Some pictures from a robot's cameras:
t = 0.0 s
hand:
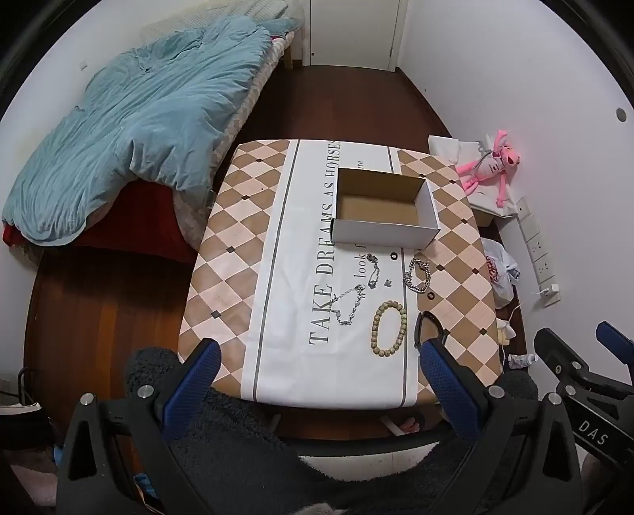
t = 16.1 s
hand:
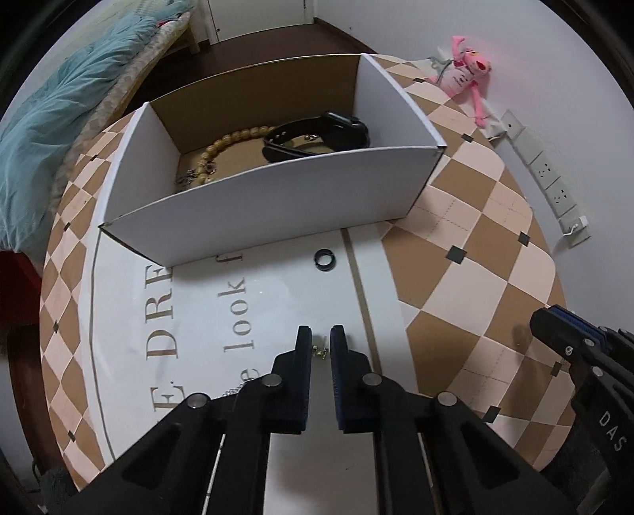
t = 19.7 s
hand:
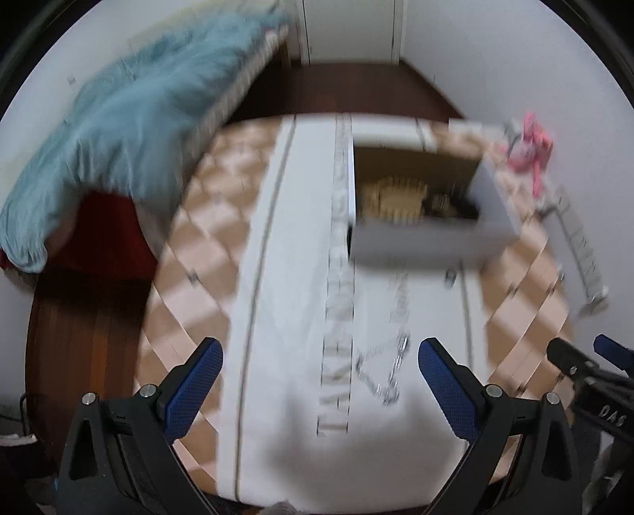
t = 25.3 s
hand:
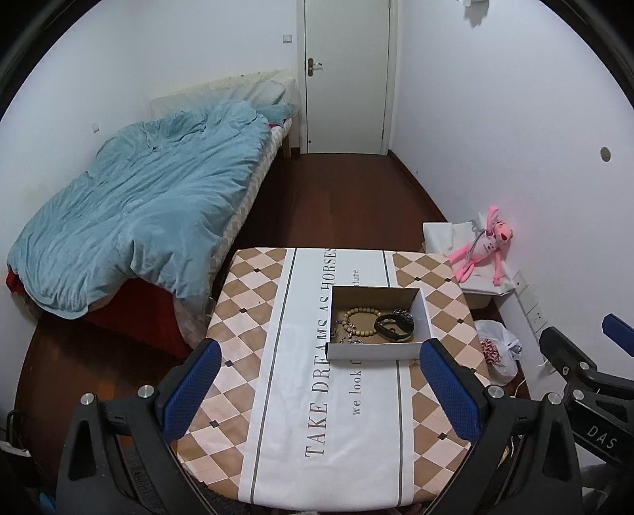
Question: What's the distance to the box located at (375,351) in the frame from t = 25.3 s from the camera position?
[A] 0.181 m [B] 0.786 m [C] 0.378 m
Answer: C

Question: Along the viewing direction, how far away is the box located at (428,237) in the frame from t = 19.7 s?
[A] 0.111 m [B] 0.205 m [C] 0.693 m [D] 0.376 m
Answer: B

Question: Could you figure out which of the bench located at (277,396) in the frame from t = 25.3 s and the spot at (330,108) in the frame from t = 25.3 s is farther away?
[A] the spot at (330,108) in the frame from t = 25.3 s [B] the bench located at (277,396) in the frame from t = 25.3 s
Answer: A

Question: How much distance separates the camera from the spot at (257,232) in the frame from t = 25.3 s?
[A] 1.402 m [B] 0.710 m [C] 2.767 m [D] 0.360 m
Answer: A

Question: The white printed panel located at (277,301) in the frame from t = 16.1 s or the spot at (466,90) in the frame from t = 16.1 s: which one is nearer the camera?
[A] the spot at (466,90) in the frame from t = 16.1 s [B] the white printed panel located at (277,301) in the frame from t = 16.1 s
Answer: B

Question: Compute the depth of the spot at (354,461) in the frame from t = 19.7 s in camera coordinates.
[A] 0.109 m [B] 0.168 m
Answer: B

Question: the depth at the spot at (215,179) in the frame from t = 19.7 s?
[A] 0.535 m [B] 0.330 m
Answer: B

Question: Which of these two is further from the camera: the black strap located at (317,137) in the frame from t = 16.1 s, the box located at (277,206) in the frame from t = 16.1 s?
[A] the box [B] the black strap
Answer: B

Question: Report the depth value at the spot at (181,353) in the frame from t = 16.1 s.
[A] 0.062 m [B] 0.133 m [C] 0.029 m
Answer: B

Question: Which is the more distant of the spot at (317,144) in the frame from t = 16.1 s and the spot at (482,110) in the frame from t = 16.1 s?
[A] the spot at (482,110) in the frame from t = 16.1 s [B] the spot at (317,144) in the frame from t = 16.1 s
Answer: A

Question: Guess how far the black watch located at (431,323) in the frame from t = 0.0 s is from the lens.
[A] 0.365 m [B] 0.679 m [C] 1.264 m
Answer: A

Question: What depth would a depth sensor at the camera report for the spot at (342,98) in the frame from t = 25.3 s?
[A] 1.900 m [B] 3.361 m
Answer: A

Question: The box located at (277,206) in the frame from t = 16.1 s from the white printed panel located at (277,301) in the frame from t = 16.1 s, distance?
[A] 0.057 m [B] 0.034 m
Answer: A

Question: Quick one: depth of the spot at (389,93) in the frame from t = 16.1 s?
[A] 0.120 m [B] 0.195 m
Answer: A

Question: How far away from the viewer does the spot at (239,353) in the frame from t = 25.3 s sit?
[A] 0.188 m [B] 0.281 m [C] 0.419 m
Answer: C

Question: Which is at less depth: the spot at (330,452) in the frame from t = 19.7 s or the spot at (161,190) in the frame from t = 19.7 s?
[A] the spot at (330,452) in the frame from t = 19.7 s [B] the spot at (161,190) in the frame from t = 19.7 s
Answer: A

